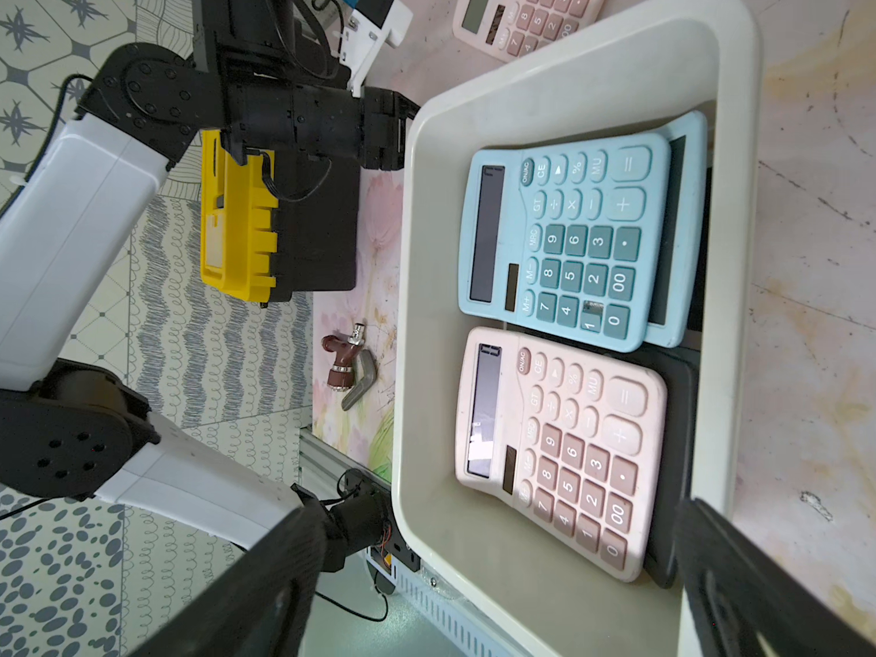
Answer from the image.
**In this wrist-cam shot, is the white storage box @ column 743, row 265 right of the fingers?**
Yes

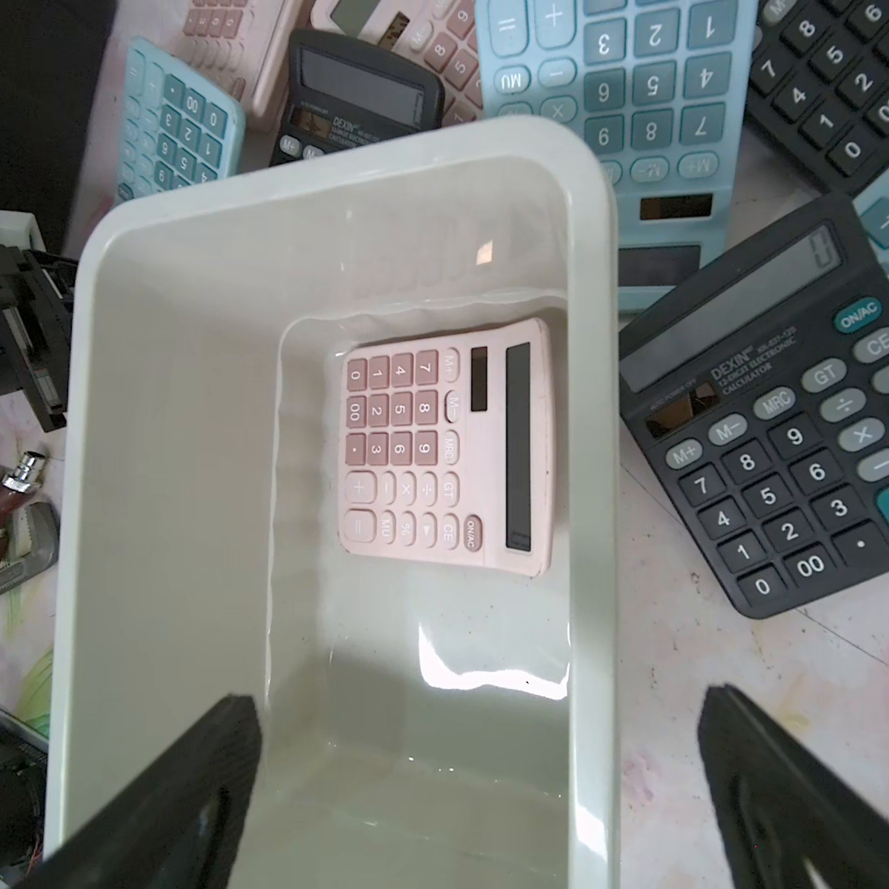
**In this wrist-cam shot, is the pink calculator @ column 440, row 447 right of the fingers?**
No

